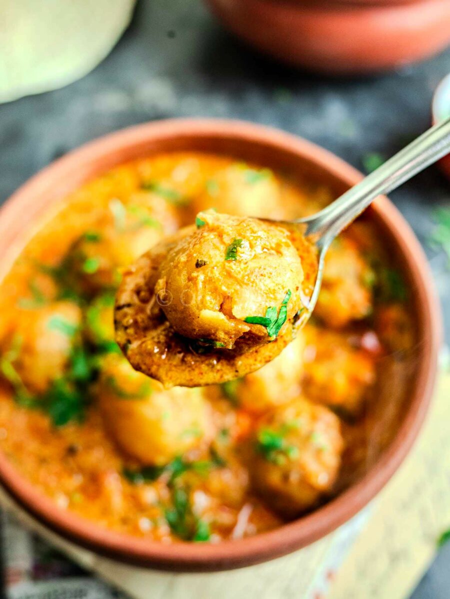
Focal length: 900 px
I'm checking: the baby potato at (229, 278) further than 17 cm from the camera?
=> Yes
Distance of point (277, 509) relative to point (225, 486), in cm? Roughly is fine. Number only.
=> 2
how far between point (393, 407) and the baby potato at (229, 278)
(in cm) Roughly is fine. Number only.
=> 12
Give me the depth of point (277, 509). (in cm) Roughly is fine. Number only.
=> 31
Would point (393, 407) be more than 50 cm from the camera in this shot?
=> No
